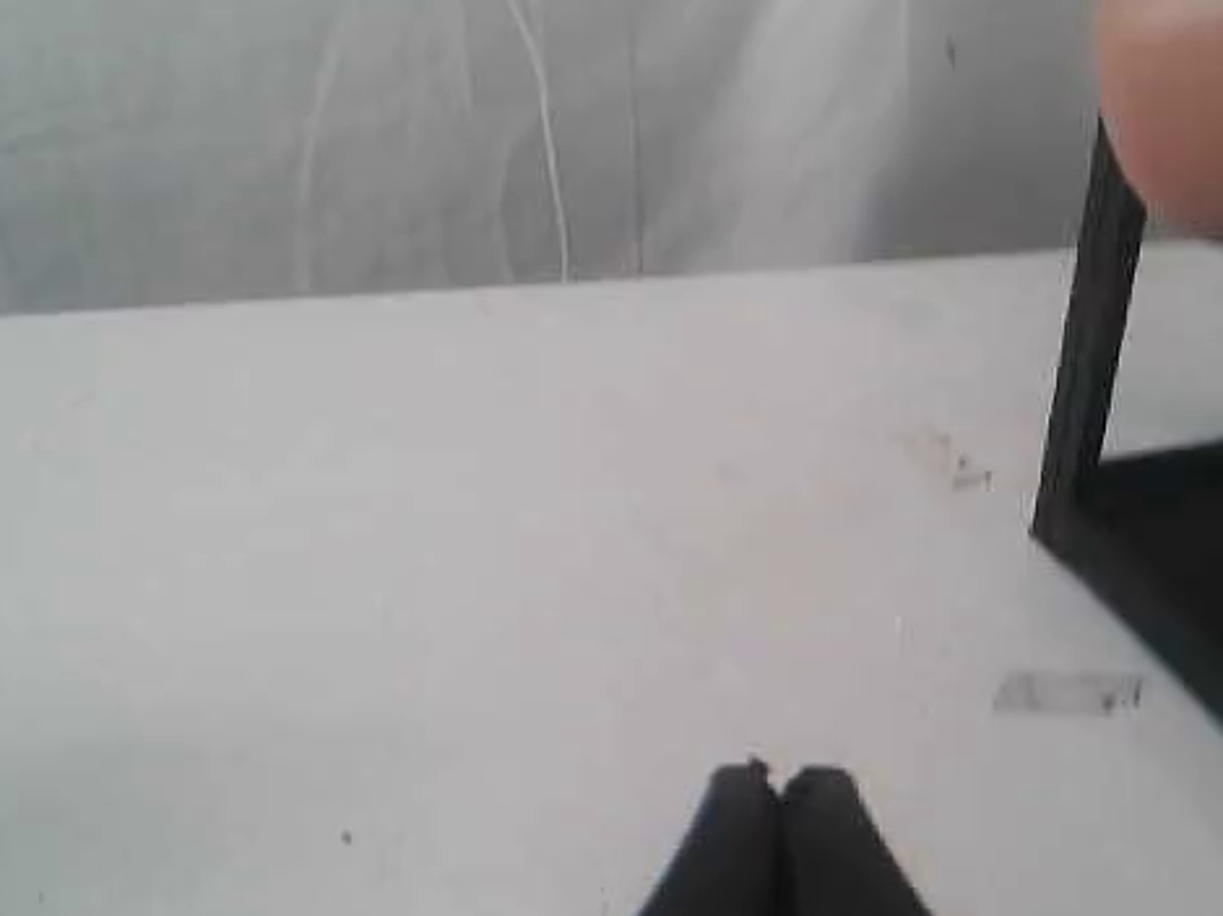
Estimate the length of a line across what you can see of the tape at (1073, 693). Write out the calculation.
Real size ~ 4.7 cm
Edges: (997, 692), (1143, 692)
Size in the image = 1143 - 997 = 146 px
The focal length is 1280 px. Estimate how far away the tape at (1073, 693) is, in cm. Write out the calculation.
Depth = focal length * real size / size in the image = 1280 * 4.7 / 146 = 41.2 cm
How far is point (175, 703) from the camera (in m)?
0.398
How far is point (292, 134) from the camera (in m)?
0.681
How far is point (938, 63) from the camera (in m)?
0.765
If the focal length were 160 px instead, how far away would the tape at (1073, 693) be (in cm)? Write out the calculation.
Depth = focal length * real size / size in the image = 160 * 4.7 / 146 = 5.2 cm
